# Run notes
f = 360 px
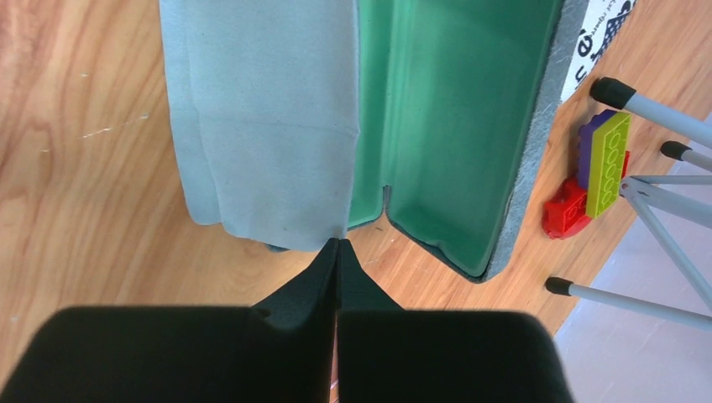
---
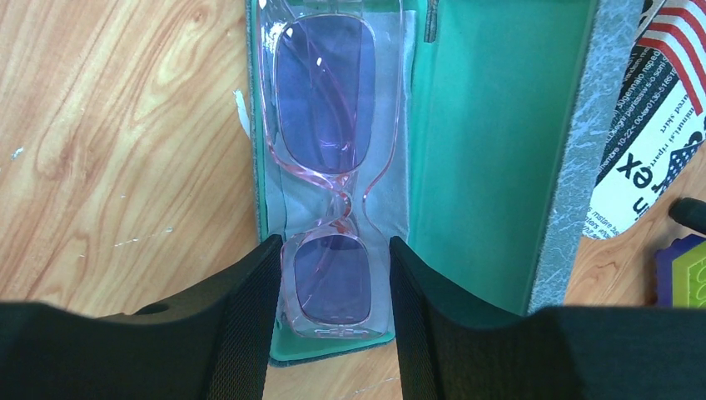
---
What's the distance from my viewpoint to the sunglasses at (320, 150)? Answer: 138 mm
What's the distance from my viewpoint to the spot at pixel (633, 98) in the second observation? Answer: 163 mm
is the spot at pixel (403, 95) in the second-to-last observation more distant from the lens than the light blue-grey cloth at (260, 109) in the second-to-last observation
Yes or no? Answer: Yes
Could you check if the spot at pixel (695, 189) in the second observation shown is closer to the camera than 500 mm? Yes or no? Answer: Yes
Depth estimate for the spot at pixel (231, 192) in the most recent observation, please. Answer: 147 mm
